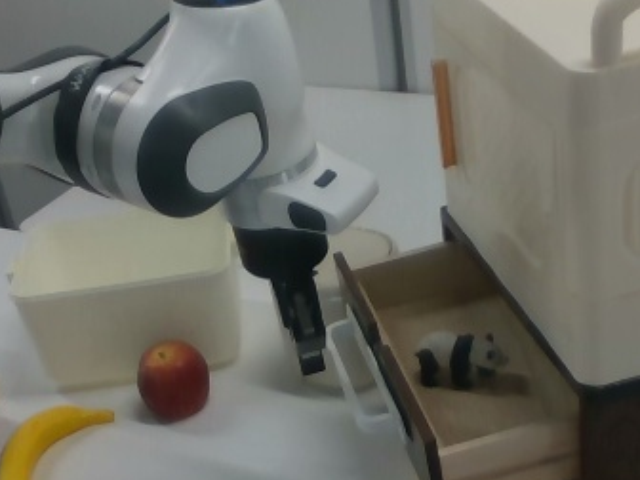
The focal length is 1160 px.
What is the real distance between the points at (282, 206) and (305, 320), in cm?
11.1
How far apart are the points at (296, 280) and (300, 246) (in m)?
0.031
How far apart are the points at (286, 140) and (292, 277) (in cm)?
12.2
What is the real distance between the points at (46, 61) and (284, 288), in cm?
25.3
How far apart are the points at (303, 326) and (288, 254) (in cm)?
6.3
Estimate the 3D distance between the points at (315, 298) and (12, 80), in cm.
30.3
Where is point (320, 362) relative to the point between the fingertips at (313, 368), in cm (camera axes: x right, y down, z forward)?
0.8, -0.5, -1.9
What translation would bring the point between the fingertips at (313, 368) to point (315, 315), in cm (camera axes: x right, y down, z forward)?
0.4, -4.6, -5.6
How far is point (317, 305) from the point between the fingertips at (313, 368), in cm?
8.3
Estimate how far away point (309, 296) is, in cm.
94.7
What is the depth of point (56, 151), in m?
0.824
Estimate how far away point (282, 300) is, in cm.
97.0
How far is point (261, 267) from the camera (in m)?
0.932
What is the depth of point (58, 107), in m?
0.813
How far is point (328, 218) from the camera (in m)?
0.863
